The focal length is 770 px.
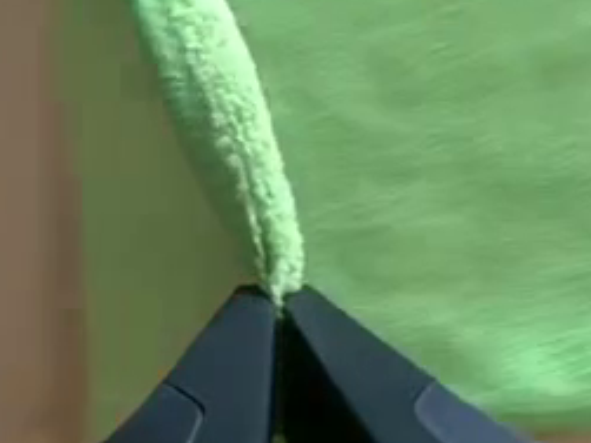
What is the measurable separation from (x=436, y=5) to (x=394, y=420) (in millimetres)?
181

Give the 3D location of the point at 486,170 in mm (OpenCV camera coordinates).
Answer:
(52, -14, 220)

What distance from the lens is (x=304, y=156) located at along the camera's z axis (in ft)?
0.700

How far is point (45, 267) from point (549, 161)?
142mm

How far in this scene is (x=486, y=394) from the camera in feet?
0.679

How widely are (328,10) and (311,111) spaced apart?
0.104 ft

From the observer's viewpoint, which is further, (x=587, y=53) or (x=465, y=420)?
(x=587, y=53)

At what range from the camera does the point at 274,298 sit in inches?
3.94

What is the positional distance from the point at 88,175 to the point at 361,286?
0.263 ft

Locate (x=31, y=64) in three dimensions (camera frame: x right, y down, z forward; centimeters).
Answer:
(-7.6, -4.5, 21.0)

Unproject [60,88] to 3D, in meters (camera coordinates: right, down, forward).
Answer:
(-0.067, -0.038, 0.209)

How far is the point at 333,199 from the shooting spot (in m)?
0.212

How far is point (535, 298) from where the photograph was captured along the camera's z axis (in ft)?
0.703

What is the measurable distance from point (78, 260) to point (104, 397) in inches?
1.44

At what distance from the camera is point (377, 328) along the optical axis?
0.680 ft

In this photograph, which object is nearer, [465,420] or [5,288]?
[465,420]

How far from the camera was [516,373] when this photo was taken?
20.9 cm

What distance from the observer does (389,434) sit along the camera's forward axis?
6.7cm

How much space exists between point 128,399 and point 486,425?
14.3 cm

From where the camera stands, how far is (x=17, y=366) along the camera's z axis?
194 mm
